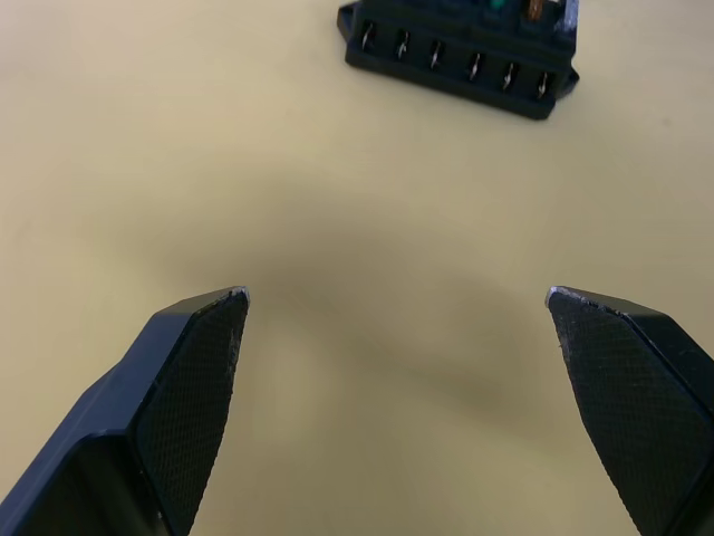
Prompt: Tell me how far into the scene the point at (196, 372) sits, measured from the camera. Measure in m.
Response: 0.073 metres.

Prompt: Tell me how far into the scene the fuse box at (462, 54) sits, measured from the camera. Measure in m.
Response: 0.195 metres.

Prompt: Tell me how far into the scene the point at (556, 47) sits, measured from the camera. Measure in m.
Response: 0.189 metres.

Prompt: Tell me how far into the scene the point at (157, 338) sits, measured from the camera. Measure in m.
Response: 0.069 metres.

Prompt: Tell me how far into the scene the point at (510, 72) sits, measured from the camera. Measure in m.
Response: 0.197 metres.

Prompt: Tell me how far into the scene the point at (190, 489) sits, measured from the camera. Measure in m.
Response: 0.070 metres.

